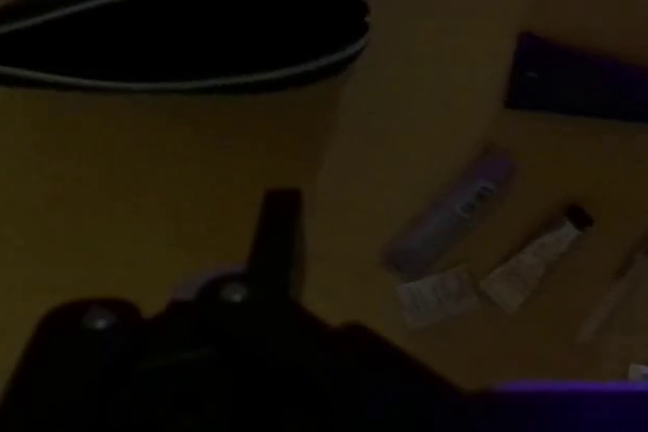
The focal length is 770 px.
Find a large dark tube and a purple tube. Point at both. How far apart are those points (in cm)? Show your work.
Large dark tube: pixel (591, 81), depth ~ 46.0 cm
Purple tube: pixel (450, 213), depth ~ 48.2 cm
Offset in the image plane ~ 11.5 cm
Depth offset = 48.2 - 46.0 = 2.2 cm
Straight-line distance = sqrt(offset in the image plane**2 + depth offset**2) = sqrt(11.5**2 + 2.2**2) = 11.7 cm
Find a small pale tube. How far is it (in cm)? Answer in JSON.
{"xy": [528, 263], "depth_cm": 49.2}
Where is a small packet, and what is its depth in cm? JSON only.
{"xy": [435, 297], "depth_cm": 49.7}
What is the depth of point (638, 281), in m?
0.508
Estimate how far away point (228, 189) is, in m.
0.472
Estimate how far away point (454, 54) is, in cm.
45.6
